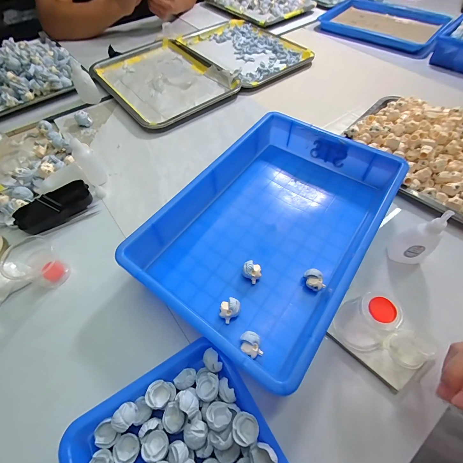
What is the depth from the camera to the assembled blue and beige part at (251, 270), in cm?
32.7
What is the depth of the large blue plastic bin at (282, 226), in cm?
35.1
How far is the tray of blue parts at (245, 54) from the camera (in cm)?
70.5
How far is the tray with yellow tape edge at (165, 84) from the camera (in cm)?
61.6
